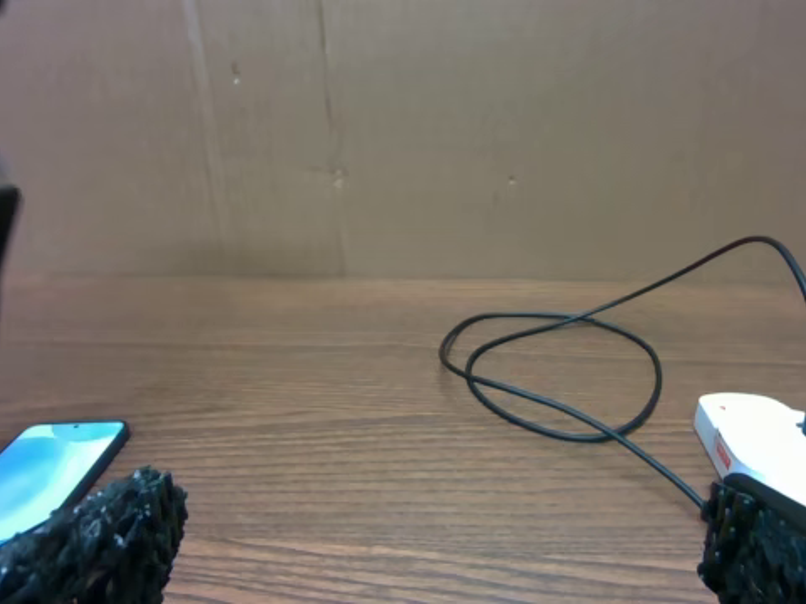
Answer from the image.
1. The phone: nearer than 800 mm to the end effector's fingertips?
Yes.
